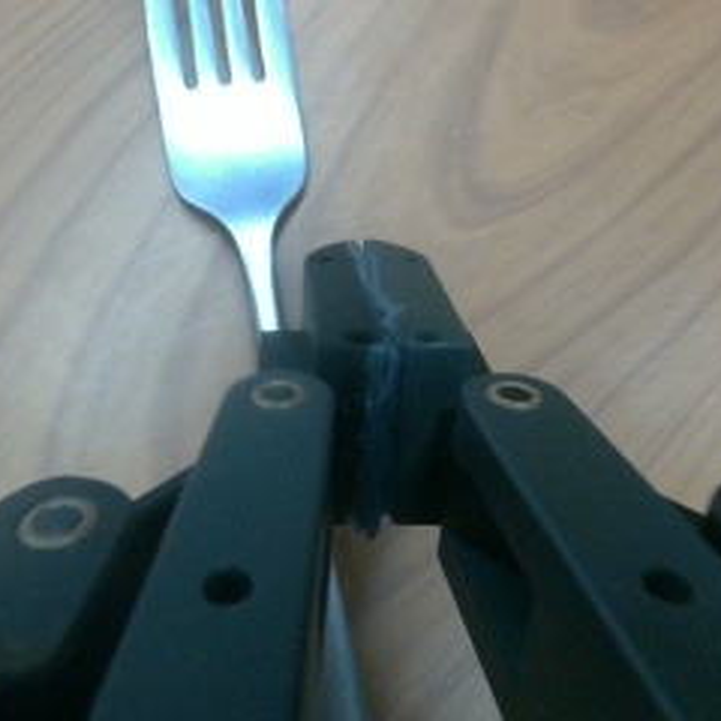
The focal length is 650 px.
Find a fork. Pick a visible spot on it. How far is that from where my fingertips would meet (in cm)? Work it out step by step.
Where the fingertips would meet: at (344, 332), depth ≈ 10.8 cm
Fork: at (226, 136), depth ≈ 11.2 cm
Forward = object depth - fingertip depth = 11.2 - 10.8 = 0.4 cm
Right of the fingertips ≈ -2.0 cm
Down from the fingertips ≈ -3.4 cm
Total distance = √(forward² + right² + down²) = √(0.4² + (-2.0)² + (-3.4)²) = 4.0 cm
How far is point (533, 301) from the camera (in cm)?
11.7
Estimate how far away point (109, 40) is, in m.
0.113
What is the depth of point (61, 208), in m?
0.109
